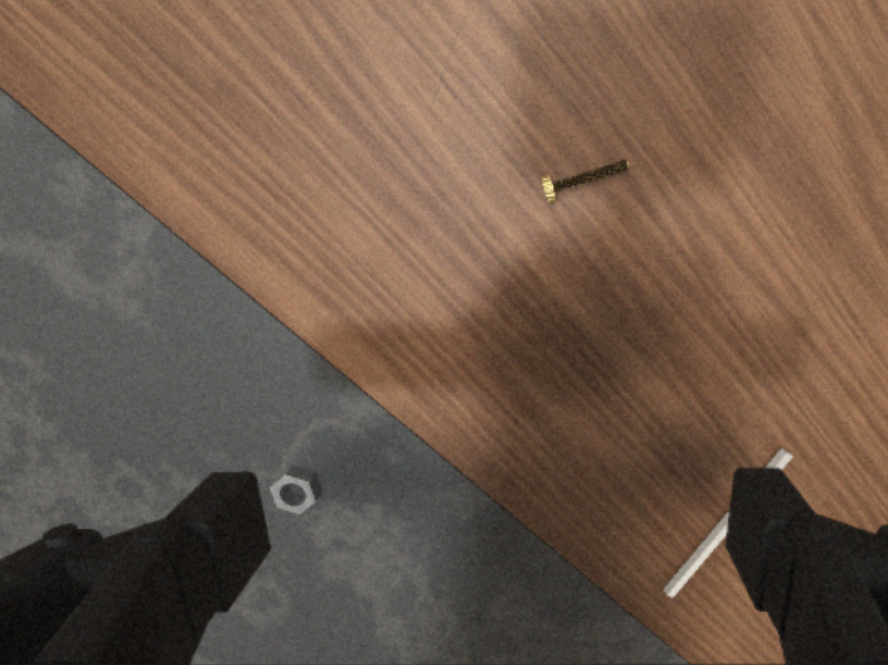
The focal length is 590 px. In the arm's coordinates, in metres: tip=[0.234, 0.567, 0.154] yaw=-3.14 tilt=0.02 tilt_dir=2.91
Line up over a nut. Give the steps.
Nut: at (293, 498)
Where the gripper would land: (510, 349)
Error right in the picture ≈ -0.089 m
Error up in the picture ≈ -0.061 m
Picture right, in the arm's axes = (cos(yaw), sin(yaw)) = (cos(-3.14), sin(-3.14)) = (-1.000, -0.002)
Picture up, in the arm's axes = (-sin(yaw), cos(yaw)) = (0.002, -1.000)
Move = error right · picture right + error up · picture up = -0.089 · (-1.000, -0.002) + (-0.061) · (0.002, -1.000) = (0.089, 0.061) m
Target = tip + move = (0.234, 0.567) + (0.089, 0.061) = (0.323, 0.628) m
Length of the move = √(0.089² + 0.061²) = 0.108 m
Lined up before moving (within 0.02 m)? 0.108 ≥ 0.02, so no
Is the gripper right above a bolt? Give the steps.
Bolt: at (581, 179)
Where the gripper would land: (510, 349)
Error right in the picture ≈ 0.026 m
Error up in the picture ≈ 0.061 m
Picture right, in the arm's axes = (cos(yaw), sin(yaw)) = (cos(-3.14), sin(-3.14)) = (-1.000, -0.002)
Picture up, in the arm's axes = (-sin(yaw), cos(yaw)) = (0.002, -1.000)
Move = error right · picture right + error up · picture up = 0.026 · (-1.000, -0.002) + 0.061 · (0.002, -1.000) = (-0.026, -0.061) m
Target = tip + move = (0.234, 0.567) + (-0.026, -0.061) = (0.208, 0.506) m
Length of the move = √((-0.026)² + (-0.061)²) = 0.066 m
Lined up (within 0.02 m)? 0.066 ≥ 0.02, so no
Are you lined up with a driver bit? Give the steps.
Driver bit: at (714, 539)
Where the gripper would land: (510, 349)
Error right in the picture ≈ 0.084 m
Error up in the picture ≈ -0.083 m
Picture right, in the arm's axes = (cos(yaw), sin(yaw)) = (cos(-3.14), sin(-3.14)) = (-1.000, -0.002)
Picture up, in the arm's axes = (-sin(yaw), cos(yaw)) = (0.002, -1.000)
Move = error right · picture right + error up · picture up = 0.084 · (-1.000, -0.002) + (-0.083) · (0.002, -1.000) = (-0.084, 0.083) m
Target = tip + move = (0.234, 0.567) + (-0.084, 0.083) = (0.150, 0.650) m
Length of the move = √((-0.084)² + 0.083²) = 0.118 m
Lined up (within 0.02 m)? 0.118 ≥ 0.02, so no
